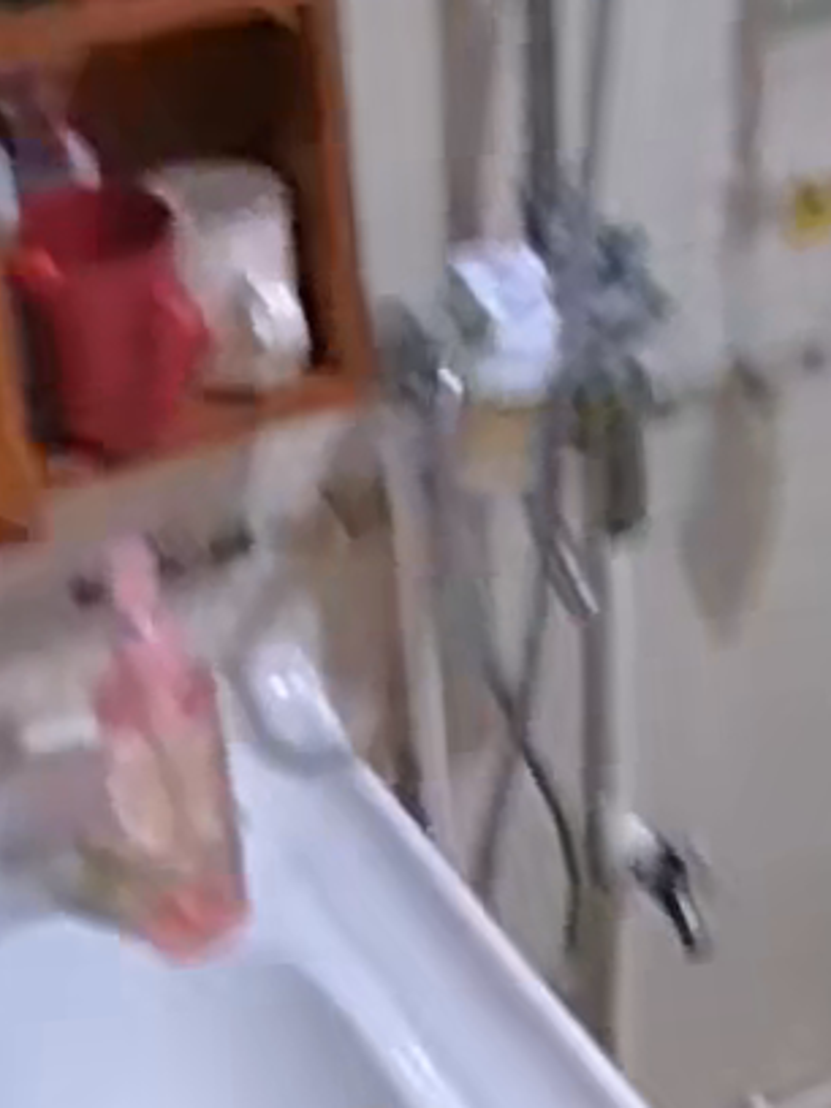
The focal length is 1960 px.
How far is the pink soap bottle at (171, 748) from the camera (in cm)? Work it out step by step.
Edges: (131, 536), (192, 959)
Real span ≈ 23.7 cm
Apparent span = √((192 - 131)² + (959 - 536)²) = 427 px
Depth = focal length × real span / apparent span = 1960 × 23.7 / 427 = 108.8 cm
